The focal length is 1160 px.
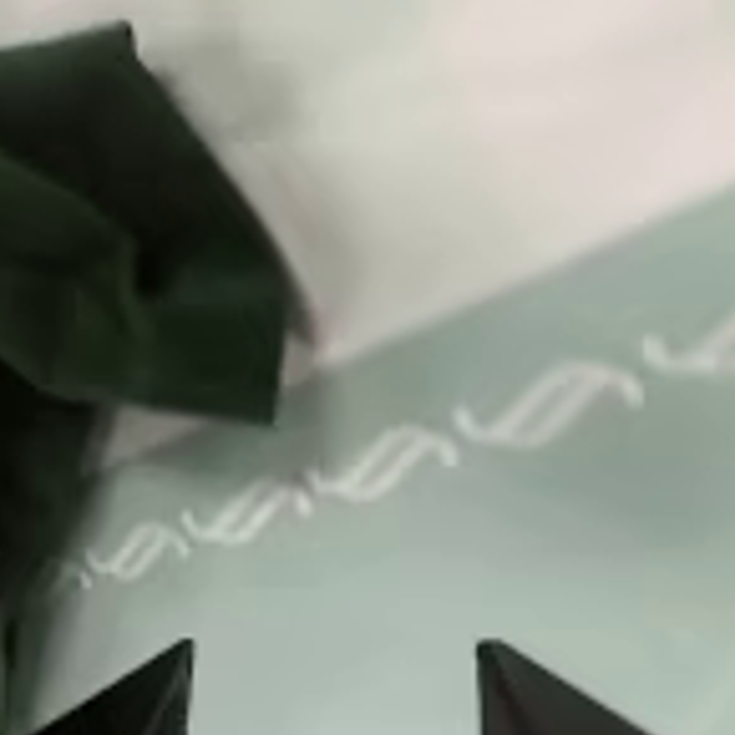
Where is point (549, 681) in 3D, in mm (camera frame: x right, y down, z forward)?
(28, 48, 174)

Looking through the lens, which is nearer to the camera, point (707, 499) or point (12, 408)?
point (707, 499)

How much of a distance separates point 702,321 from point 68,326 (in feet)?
0.33

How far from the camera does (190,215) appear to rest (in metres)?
0.20

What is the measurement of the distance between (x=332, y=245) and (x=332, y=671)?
8.8 cm

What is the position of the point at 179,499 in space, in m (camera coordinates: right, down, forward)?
(-0.039, 0.028, 0.242)

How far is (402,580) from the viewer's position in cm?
21.5

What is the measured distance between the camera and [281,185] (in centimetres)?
20.4

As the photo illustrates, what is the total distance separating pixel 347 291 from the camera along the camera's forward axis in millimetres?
203

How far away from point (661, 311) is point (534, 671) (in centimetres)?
5.8

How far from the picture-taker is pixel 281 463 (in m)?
0.22

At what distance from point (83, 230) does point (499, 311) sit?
2.68 inches

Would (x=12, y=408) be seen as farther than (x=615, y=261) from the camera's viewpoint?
Yes

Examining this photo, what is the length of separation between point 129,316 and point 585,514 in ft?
0.27

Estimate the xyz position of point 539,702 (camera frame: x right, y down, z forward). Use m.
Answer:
(0.025, 0.048, 0.164)

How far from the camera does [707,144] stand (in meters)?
0.16

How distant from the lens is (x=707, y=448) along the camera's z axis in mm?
175

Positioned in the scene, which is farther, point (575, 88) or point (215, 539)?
point (215, 539)

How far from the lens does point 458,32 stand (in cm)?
17.9

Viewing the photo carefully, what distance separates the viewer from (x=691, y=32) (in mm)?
162
